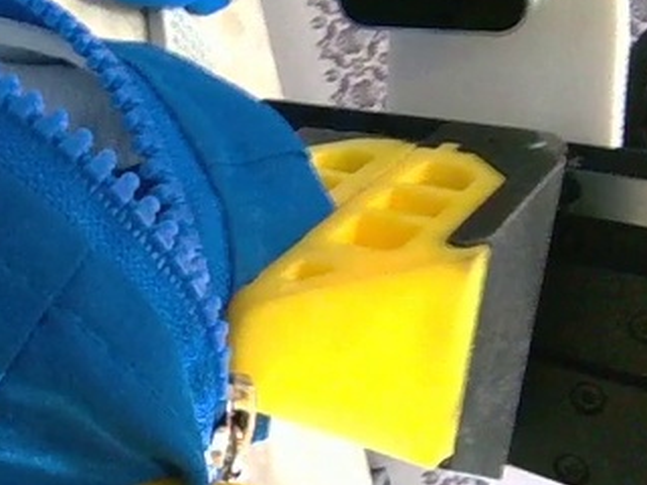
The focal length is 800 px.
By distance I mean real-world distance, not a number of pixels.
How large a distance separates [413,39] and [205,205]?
0.298 ft

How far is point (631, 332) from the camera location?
16.6 cm

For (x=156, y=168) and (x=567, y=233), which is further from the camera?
(x=567, y=233)

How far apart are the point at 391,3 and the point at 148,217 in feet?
0.34

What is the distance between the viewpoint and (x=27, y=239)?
3.28 inches

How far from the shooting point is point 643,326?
0.543 feet

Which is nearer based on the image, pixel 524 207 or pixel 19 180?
pixel 19 180

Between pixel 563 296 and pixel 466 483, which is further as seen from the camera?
pixel 466 483

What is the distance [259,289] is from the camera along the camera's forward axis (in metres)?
0.11

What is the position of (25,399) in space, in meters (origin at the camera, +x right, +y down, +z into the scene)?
(-0.035, 0.019, 0.091)

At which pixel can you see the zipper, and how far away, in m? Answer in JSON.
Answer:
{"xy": [144, 178], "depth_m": 0.091}

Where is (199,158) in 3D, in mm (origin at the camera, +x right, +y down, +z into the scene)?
(-18, -12, 114)

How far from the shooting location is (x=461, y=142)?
160mm

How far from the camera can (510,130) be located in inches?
6.53

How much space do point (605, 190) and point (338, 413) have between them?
84mm

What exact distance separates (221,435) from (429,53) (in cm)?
11.7

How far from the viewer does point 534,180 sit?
141 millimetres

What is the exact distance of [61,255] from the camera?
0.275 ft
